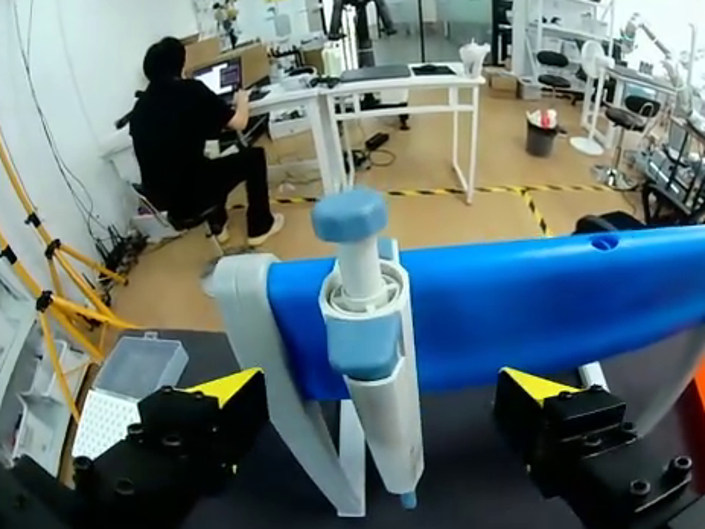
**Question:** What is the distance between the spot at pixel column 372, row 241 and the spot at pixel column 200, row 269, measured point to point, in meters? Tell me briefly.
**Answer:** I get 1.90 m.

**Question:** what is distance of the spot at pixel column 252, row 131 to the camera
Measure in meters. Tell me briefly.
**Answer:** 2.90 m.

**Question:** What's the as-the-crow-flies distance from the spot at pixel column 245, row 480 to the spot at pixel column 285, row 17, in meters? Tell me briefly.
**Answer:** Somewhere around 5.21 m.

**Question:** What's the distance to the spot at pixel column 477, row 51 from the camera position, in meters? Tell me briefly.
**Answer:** Roughly 1.17 m.

